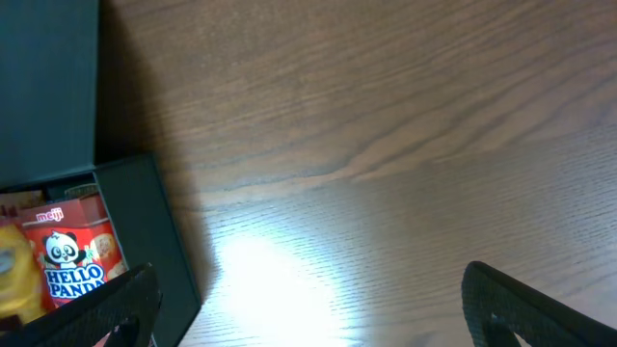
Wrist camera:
Input: Which way should the lid located at <48, 28> slide to reach the nearer side edge of the photo, right or left?
Output: left
Input: If this picture were rotated 90 degrees clockwise, which of the lid located at <48, 28> or the red packet located at <67, 226> would be further left?
Output: the red packet
